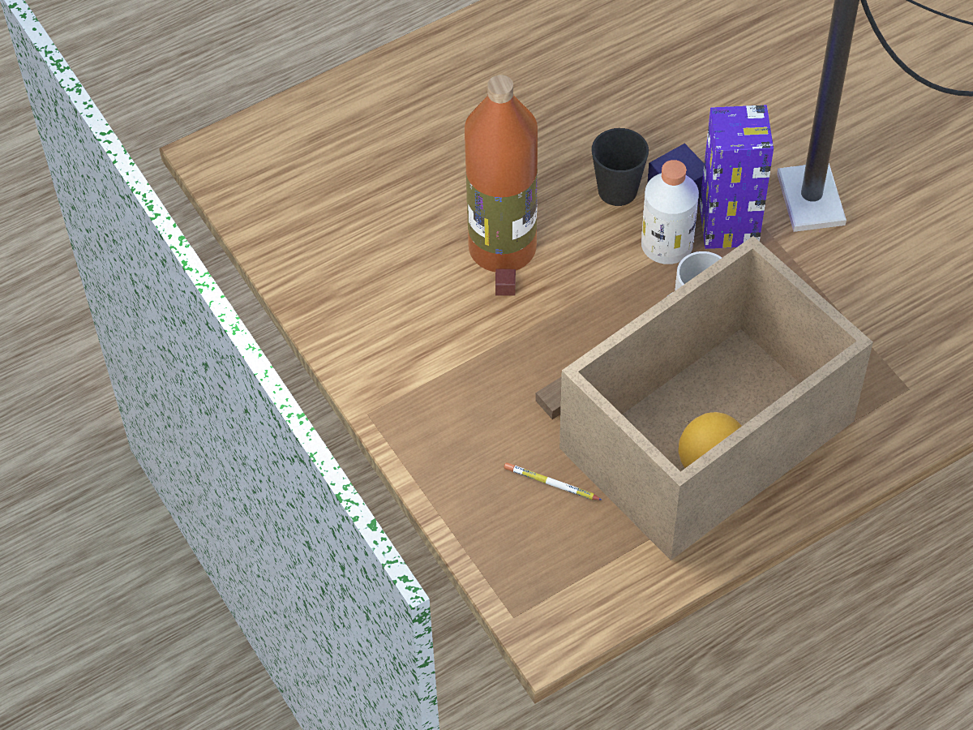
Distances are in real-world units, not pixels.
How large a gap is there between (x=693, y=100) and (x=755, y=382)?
0.462m

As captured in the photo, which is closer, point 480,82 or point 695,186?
point 695,186

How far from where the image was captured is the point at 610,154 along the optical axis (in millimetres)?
2770

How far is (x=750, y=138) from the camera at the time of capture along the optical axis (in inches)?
101.60

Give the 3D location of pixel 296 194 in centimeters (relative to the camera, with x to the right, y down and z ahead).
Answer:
(-25.0, -22.4, 279.5)

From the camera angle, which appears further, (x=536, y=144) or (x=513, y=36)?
(x=513, y=36)

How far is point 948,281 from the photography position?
106.34 inches

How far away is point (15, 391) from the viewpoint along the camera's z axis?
341.4cm

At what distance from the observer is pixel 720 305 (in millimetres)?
2570

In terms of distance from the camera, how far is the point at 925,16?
116.35 inches

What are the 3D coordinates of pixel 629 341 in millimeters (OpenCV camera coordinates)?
(166, -27, 2466)

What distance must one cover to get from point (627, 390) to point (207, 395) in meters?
0.501

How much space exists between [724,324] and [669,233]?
141mm

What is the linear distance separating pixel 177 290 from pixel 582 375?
0.471m

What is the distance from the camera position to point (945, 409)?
2594 millimetres

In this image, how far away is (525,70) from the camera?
9.545ft

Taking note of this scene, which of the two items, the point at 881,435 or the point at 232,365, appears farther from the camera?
the point at 881,435
